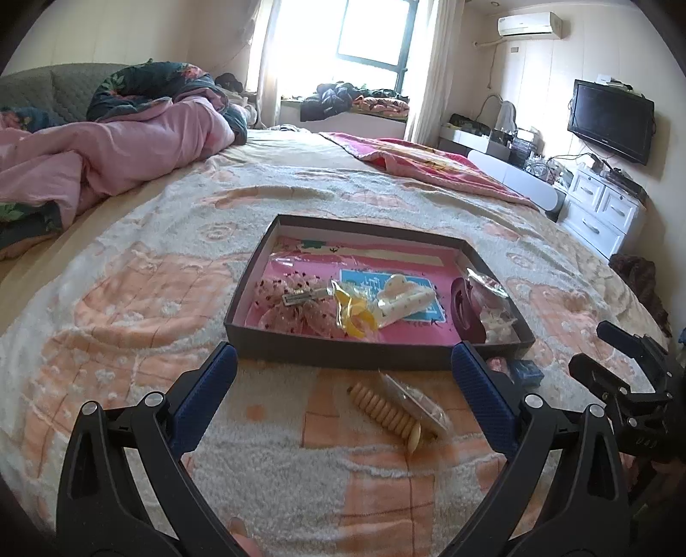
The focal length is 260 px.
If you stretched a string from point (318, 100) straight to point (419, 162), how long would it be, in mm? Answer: 1886
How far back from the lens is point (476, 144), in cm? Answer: 205.2
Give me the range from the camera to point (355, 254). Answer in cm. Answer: 37.1
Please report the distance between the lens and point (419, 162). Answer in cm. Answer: 105.5
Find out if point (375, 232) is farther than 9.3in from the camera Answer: yes
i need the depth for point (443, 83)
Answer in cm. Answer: 219.1
